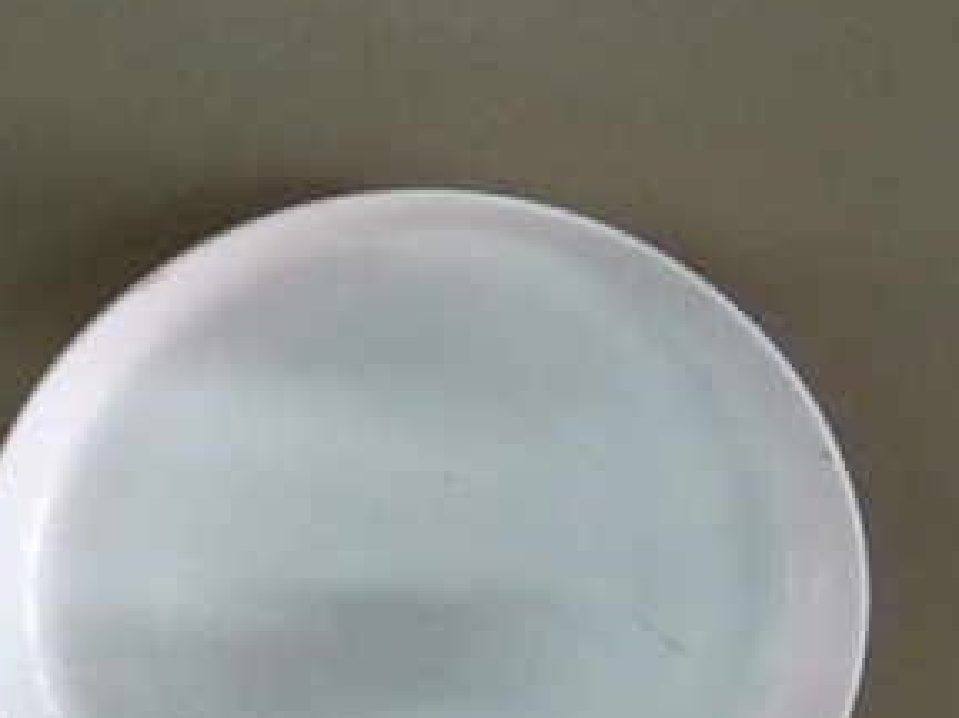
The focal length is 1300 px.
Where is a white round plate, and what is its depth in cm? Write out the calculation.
Pixel: (429, 492)
Endpoints: (21, 416), (859, 656)
Apparent span = sqrt((859 - 21)^2 + (656 - 416)^2) = 872 px
True span ≈ 17.6 cm
Depth = focal length * true span / apparent span = 1300 * 17.6 / 872 = 26.2 cm
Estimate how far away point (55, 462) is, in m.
0.266
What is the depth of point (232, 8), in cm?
25.0
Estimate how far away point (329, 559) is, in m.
0.280
